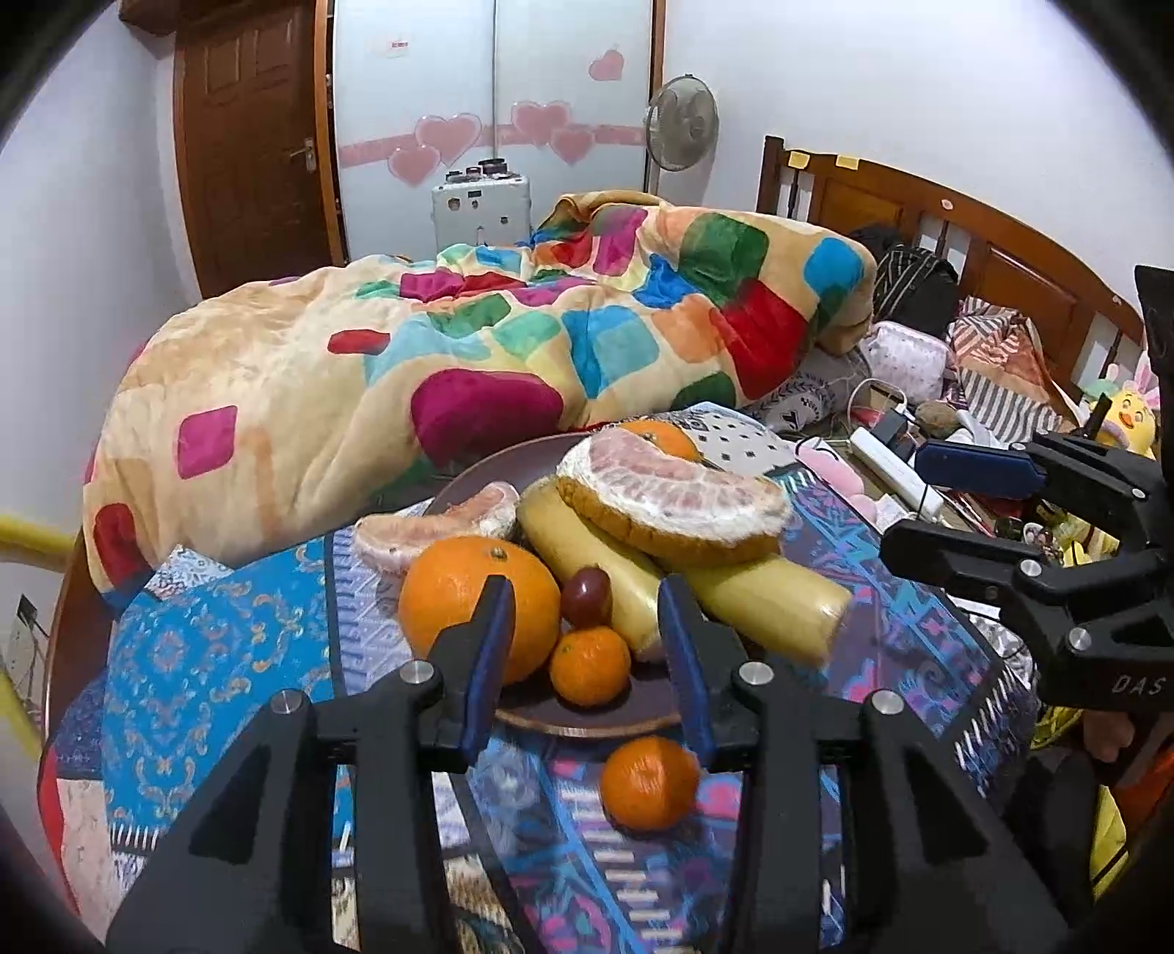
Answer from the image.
How much is the width of the small dark red fruit at [585, 607] in millimeters? Roughly is fine.
My estimate is 20 mm.

Estimate the camera's range to the colourful patchwork blanket at [275, 405]. Measure in millimeters. Roughly is fine.
Its depth is about 402 mm.

What's the depth of the dark brown plate at [532, 704] in this frame in millimeters? Roughly is fine.
About 163 mm from the camera.

